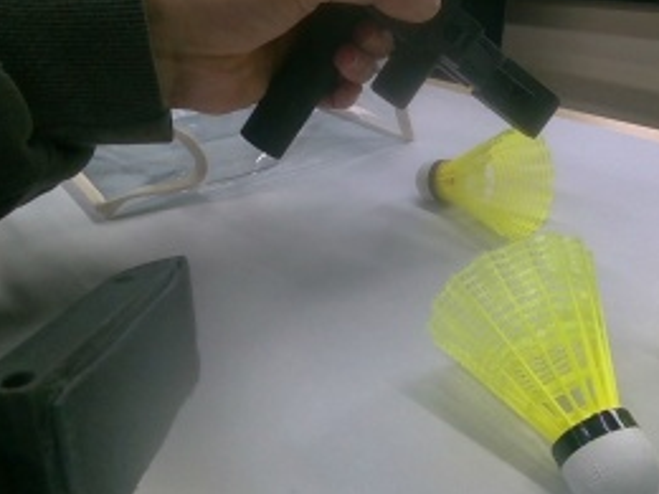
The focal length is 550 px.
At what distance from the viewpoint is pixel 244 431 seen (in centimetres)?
19.7

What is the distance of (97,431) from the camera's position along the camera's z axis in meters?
0.066

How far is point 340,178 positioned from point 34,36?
0.221 meters

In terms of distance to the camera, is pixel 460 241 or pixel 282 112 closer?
pixel 282 112

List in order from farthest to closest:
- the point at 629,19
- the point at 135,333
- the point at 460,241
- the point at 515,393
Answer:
the point at 629,19
the point at 460,241
the point at 515,393
the point at 135,333

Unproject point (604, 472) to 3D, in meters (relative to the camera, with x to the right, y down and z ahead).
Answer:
(0.074, 0.061, 0.141)

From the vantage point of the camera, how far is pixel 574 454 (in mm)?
147

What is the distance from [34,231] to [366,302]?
0.217m

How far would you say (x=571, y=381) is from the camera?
15.8 cm

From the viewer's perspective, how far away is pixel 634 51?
4.398 feet

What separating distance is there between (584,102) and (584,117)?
116.7cm

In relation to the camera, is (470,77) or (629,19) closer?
(470,77)

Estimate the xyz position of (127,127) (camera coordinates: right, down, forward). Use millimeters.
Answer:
(-79, -47, 229)

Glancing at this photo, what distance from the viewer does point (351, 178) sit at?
0.392m

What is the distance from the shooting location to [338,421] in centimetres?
19.5

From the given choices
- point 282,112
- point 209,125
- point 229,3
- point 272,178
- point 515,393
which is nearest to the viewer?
point 515,393

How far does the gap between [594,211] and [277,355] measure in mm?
213

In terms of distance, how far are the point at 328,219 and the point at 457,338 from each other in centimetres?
16.8

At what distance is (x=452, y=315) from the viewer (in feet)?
0.597

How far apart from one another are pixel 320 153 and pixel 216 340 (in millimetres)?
232

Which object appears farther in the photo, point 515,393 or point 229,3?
point 229,3

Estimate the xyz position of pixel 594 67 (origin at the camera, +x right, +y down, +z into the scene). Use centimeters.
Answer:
(73.8, -50.4, 144.5)

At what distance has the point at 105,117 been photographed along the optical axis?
8.79 inches
